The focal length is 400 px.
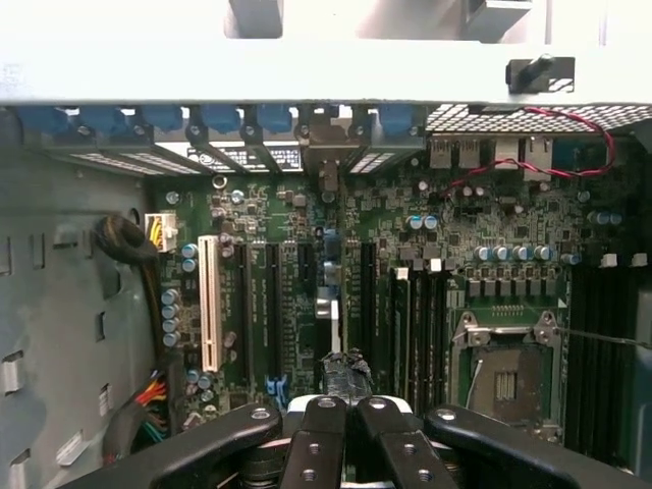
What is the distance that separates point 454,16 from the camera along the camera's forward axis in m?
0.270

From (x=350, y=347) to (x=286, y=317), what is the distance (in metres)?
0.047

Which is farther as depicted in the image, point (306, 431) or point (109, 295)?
point (109, 295)

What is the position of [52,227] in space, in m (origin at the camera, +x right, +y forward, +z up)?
(-0.114, 0.166, 0.009)

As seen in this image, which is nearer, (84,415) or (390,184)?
(84,415)

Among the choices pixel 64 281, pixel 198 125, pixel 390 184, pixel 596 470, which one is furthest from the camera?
pixel 390 184

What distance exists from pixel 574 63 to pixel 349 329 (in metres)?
0.195

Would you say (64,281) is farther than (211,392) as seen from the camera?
No

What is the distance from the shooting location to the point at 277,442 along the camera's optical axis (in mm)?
95

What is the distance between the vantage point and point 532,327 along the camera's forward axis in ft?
0.886

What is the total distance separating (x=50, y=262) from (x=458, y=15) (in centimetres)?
28.3

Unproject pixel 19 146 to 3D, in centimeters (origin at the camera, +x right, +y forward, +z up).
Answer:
(-11.3, 14.7, 3.8)

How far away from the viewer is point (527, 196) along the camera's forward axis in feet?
0.865

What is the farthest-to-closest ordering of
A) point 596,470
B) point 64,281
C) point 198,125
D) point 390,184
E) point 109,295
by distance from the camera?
point 390,184, point 109,295, point 64,281, point 198,125, point 596,470

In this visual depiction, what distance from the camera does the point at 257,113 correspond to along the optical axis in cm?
13.6

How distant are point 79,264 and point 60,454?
0.083 m

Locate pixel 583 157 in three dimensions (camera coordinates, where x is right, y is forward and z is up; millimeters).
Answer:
(168, 259, 60)

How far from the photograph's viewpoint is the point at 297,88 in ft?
0.354

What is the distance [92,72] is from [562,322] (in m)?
0.296

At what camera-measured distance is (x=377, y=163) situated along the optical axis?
20.5cm

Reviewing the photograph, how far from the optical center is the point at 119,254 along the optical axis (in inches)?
7.76

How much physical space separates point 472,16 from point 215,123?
203mm

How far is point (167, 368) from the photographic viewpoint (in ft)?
0.801
